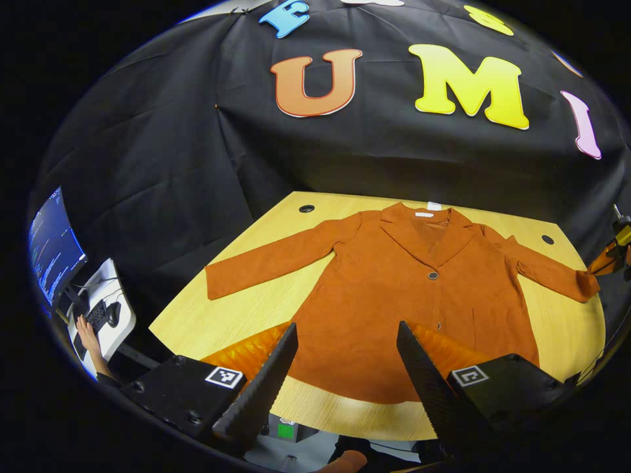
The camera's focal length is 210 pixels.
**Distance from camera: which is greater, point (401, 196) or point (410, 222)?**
Point (401, 196).

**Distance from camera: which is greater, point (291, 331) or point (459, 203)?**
Point (459, 203).

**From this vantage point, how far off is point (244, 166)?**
About 78.0 cm.

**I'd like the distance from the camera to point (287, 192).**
About 84.5 cm.

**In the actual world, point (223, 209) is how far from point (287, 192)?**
About 28.7 cm.

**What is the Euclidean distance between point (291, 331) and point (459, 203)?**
About 68.1 cm.

